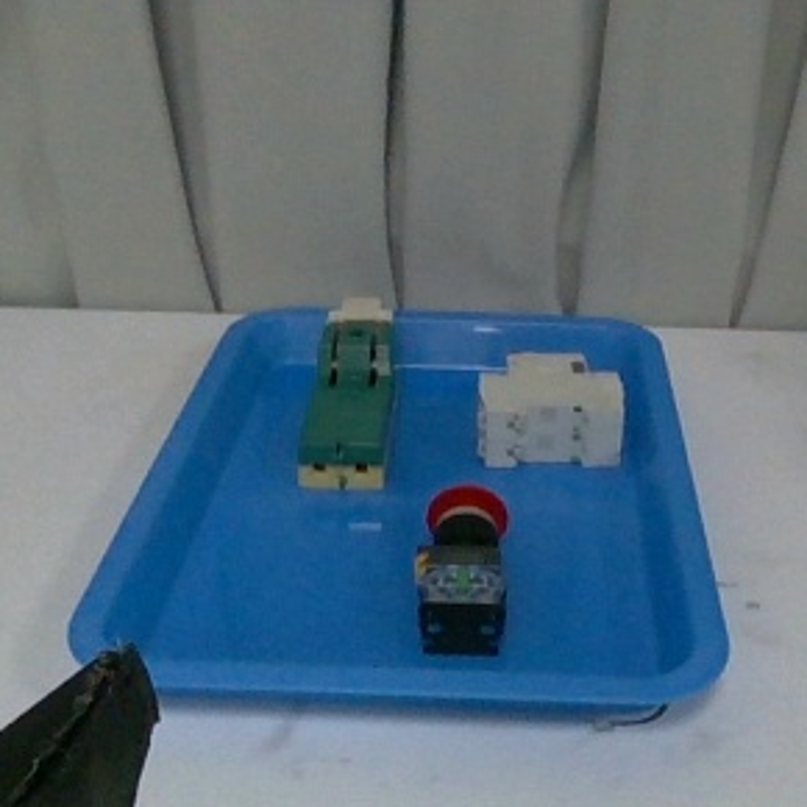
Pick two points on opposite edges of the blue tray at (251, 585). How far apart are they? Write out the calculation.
Actual size ~ 26.2 cm
Edges: (137, 496), (699, 521)
Apparent size = sqrt((699 - 137)**2 + (521 - 496)**2) = 563 px
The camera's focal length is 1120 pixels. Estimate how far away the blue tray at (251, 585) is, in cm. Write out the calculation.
Distance from the camera = focal length * actual size / apparent size = 1120 * 26.2 / 563 = 52.1 cm
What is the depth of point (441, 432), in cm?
63.2
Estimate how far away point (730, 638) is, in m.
0.45
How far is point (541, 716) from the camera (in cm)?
45.0
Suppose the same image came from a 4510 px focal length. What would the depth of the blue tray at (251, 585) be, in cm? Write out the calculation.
Distance from the camera = focal length * actual size / apparent size = 4510 * 26.2 / 563 = 209.9 cm
